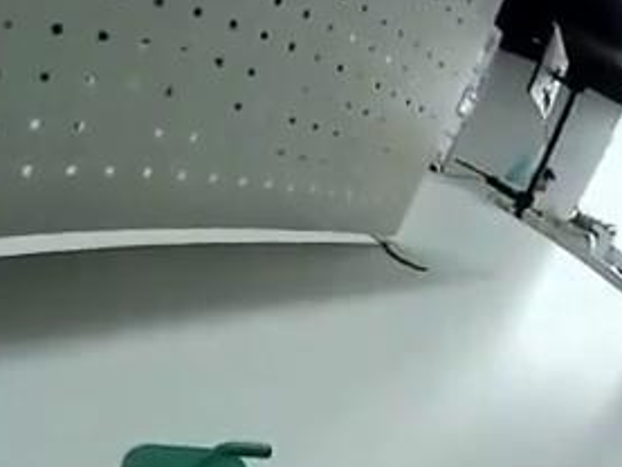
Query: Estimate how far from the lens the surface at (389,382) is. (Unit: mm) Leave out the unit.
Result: 257
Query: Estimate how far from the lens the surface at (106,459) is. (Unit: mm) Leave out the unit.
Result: 137
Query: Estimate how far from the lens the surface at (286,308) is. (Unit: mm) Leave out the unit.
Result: 292
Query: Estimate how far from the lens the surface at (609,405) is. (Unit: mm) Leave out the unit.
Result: 390
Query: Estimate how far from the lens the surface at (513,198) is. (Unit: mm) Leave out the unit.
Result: 2046
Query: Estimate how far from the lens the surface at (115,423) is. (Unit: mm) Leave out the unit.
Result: 154
